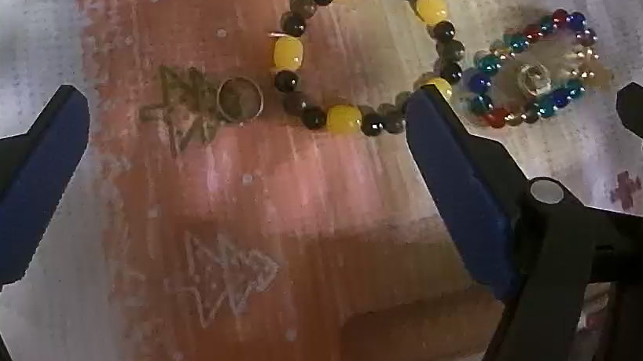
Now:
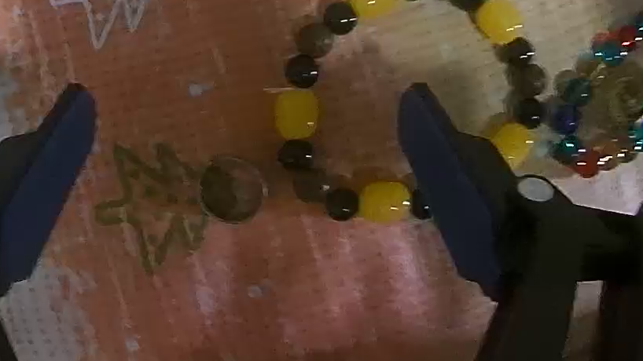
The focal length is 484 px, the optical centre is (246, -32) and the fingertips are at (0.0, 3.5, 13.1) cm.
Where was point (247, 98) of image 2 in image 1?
[256, 41]
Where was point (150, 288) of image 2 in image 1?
[173, 168]
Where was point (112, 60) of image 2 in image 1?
[165, 9]
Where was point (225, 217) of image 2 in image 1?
[232, 121]
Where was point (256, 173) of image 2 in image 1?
[257, 92]
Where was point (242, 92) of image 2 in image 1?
[253, 37]
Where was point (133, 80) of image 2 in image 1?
[179, 23]
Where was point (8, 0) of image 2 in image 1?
out of view
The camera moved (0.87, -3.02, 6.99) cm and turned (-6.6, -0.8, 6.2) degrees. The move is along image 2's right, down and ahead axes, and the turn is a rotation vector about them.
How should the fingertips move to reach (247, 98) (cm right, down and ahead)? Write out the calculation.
Match in image 1: (256, 41)
Lens distortion: small
With the camera's turn undone = (256, 41) rotated by (6.6, 0.8, -6.2) degrees = (267, -17)
Parallax in y = -17 - 98 = -115 px
Pixels from centre = -17 - (-32) = 15 px
Depth = (focal length × move down - pixels from centre × move ahead) / parallax = (484 × (-3.02) - 15 × 6.99) / (-115) = (-1461.68 - 104.85) / (-115) = -1566.53 / (-115) = 13.6 cm
Right of the camera = (x - centre x) × depth / focal length = (247 - 246) × 13.6 / 484 = 0.0 cm
Down from the camera = (y - centre y) × depth / focal length = (98 - (-32)) × 13.6 / 484 = 3.7 cm
Offset = (right, down, depth) - fingertips = (0.0, 3.7, 13.6) - (0.0, 3.5, 13.1) = (0.0, 0.2, 0.5) cm
Would closing now pinch that exact spot? yes
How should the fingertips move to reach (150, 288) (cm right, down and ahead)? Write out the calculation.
Match in image 1: (173, 168)
Lens distortion: too large to triangulate
Depth by eye ≈ 11.3 cm
Right of the camera ≈ -2.7 cm
Down from the camera ≈ 9.0 cm
Offset = (right, down, depth) - fingertips = (-2.7, 9.0, 11.3) - (0.0, 3.5, 13.1) = (-2.7, 5.5, -1.8) cm
Would closing now pinch that exact spot? no
